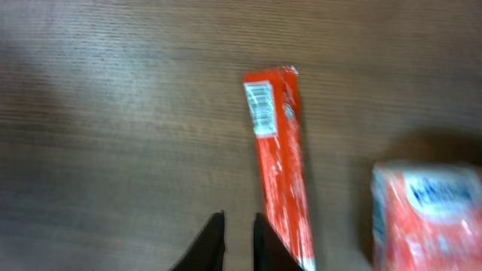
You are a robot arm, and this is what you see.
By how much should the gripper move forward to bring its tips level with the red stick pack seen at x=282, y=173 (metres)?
~0.045 m
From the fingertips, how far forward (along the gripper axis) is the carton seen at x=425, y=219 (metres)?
~0.026 m
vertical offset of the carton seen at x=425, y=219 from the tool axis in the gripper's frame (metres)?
0.022 m down
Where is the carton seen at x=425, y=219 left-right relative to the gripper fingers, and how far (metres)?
0.098 m right
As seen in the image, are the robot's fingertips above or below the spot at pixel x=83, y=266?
above
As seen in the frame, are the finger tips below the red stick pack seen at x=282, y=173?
yes
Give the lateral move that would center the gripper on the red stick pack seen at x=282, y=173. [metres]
0.025 m right
